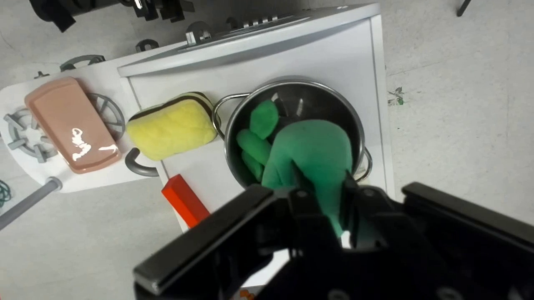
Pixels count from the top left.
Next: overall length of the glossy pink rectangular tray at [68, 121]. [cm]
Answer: Looks like 22.8 centimeters.
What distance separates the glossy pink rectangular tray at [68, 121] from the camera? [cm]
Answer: The camera is 71.9 centimeters from the glossy pink rectangular tray at [68, 121].
